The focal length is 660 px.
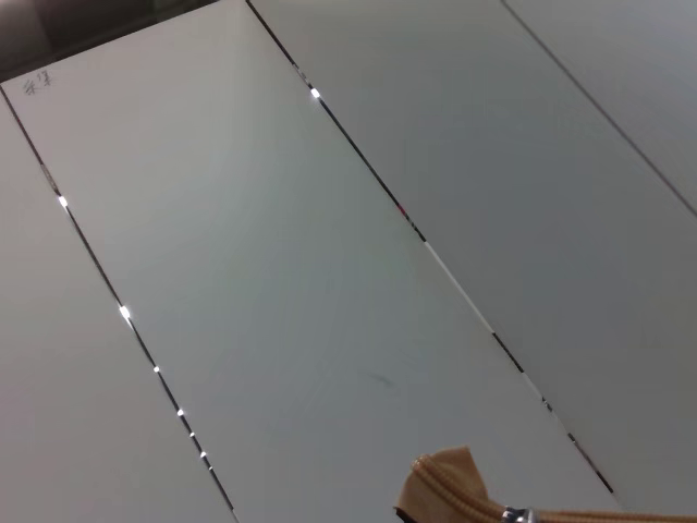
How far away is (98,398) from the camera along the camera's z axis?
2.560 ft

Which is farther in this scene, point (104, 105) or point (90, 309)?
point (104, 105)

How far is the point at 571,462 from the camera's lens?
2.636 feet

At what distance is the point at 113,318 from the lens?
817 mm

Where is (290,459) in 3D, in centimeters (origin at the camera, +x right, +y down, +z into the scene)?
(-7.7, 23.0, 77.5)

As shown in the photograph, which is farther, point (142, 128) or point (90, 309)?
point (142, 128)

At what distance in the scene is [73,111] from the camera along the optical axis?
3.027 ft

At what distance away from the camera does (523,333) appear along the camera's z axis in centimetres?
84.2

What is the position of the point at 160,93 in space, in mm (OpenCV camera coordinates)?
(-279, -243, 948)

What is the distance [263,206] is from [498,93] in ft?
1.25

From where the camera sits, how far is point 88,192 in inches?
34.58

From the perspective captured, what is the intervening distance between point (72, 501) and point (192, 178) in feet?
1.39

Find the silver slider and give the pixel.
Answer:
[512, 512]

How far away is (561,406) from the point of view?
0.82m

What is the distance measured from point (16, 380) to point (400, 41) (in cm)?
68.8

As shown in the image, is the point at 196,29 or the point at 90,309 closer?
the point at 90,309

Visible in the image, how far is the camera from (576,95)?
0.98 metres

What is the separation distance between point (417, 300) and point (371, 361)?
0.10m
